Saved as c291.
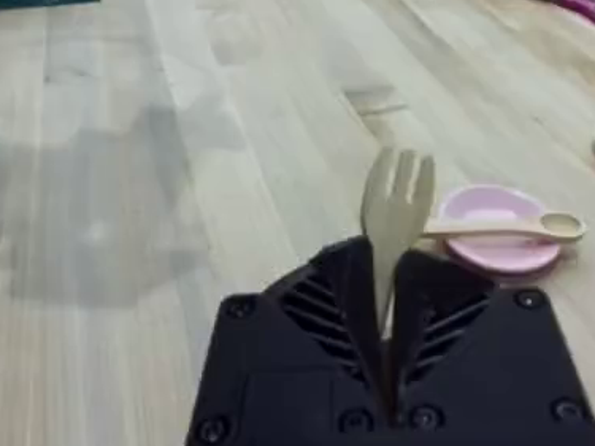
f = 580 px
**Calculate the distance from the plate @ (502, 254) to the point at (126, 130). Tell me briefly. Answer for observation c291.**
11.0 inches

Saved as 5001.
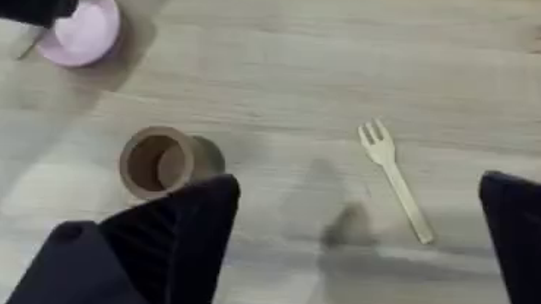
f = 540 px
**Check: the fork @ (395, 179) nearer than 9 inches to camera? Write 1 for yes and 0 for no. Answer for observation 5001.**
0

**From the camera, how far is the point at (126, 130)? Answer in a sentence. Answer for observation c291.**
Its depth is about 17.3 inches.

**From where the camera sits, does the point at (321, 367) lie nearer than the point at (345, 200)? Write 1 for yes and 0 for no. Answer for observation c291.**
1

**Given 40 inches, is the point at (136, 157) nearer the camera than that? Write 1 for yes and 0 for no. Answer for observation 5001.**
1

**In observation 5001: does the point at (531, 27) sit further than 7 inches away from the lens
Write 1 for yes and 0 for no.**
1

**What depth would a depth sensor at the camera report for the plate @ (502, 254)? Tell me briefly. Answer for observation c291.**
Estimated at 13.3 inches.

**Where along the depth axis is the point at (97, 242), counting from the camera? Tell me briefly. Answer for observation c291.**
Approximately 14.0 inches.

